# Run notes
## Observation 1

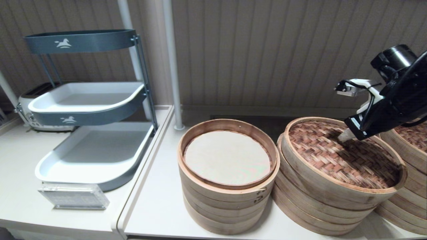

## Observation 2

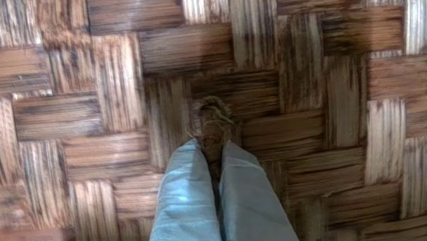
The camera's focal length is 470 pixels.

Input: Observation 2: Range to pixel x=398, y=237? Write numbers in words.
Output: Fifteen centimetres.
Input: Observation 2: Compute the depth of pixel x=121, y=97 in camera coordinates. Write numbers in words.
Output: Thirteen centimetres.
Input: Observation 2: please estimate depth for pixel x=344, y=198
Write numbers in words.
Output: Fourteen centimetres.
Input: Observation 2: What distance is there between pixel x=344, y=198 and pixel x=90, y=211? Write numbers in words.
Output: Eight centimetres.
